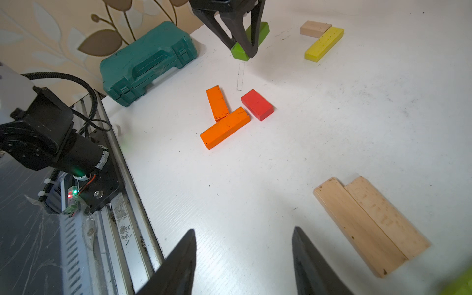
Q: From the wrist camera view, how far is the green block @ (238, 52) from the fingertips? Answer in m.
A: ~0.245 meters
Q: Which side of the fingers is the red block @ (259, 107) on, and how far over? Answer in m.
A: right 0.033 meters
Q: Tell me whether the jaws would still fall short of the red block @ (259, 107) once pushed 0.18 meters along their axis. Answer yes or no.
A: yes
Q: I'm the arm. In my wrist camera, how far is the red block @ (259, 107) above or below where I'm pointing? Answer in m.
A: up 0.014 meters
